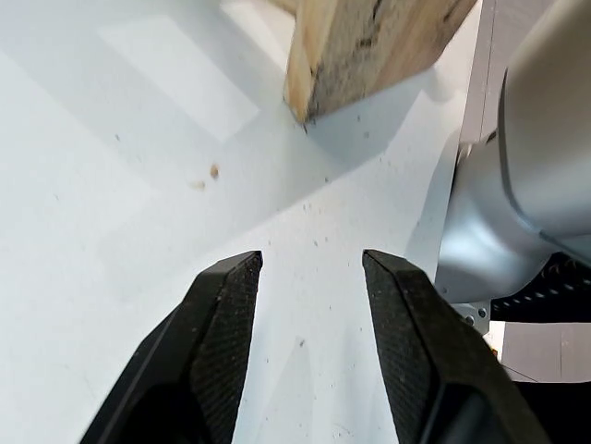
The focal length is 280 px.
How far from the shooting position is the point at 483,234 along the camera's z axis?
0.616 ft

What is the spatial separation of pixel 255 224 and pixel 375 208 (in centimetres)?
7.9

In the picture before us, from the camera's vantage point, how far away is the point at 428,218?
7.47 inches

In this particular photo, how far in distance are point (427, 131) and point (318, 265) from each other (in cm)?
15.0

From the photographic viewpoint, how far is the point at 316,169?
17.6 centimetres

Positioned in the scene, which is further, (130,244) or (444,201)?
(444,201)

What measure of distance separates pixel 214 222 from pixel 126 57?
11.4cm

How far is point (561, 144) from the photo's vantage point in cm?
11.1

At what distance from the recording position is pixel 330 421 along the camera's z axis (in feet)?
0.41

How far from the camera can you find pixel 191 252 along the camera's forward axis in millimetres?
134

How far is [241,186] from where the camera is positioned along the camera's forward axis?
156 mm

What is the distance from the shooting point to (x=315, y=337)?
5.32 inches

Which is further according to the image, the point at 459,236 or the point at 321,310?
the point at 459,236

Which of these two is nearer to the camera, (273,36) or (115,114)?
(115,114)

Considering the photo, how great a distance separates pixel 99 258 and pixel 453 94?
289mm

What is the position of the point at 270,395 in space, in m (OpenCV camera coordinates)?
(-0.014, 0.067, 0.120)

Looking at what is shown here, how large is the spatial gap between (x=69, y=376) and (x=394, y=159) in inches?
8.26

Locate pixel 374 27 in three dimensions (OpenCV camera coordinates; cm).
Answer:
(3.7, -11.1, 14.7)

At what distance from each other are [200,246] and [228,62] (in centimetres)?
12.9

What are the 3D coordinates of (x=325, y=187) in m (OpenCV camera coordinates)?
(0.014, -0.032, 0.173)

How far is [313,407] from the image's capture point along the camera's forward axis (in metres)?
0.12
